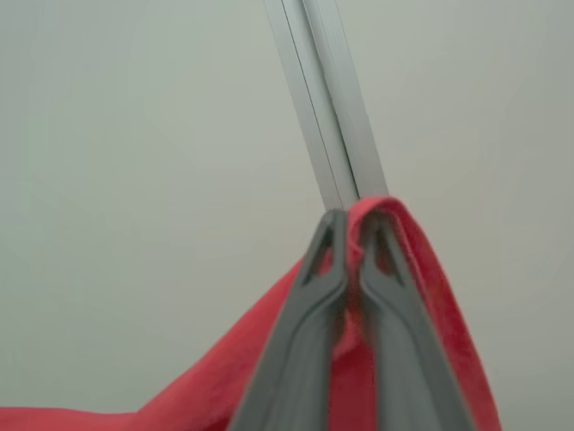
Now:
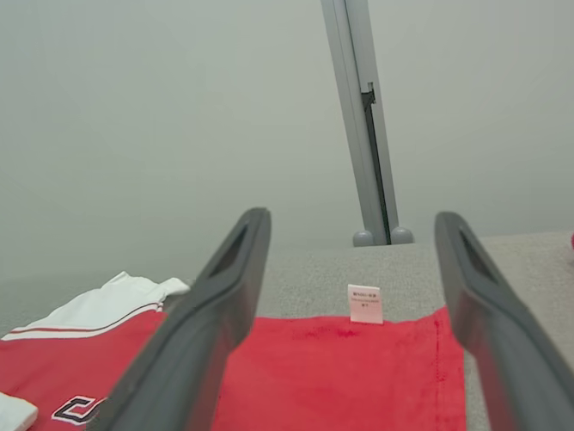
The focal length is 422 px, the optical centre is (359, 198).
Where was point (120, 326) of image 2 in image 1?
out of view
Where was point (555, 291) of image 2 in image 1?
out of view
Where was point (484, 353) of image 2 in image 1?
on the gripper
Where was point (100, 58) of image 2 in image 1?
[73, 325]
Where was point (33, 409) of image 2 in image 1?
out of view
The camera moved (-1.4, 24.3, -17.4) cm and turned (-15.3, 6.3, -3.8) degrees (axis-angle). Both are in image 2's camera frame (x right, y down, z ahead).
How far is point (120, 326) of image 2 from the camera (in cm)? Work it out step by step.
Match in image 1: out of view, so can't triangulate
Depth by eye ≈ 38.0 cm
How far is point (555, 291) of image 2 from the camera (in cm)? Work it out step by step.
Match in image 1: out of view, so can't triangulate
Depth by eye ≈ 33.7 cm
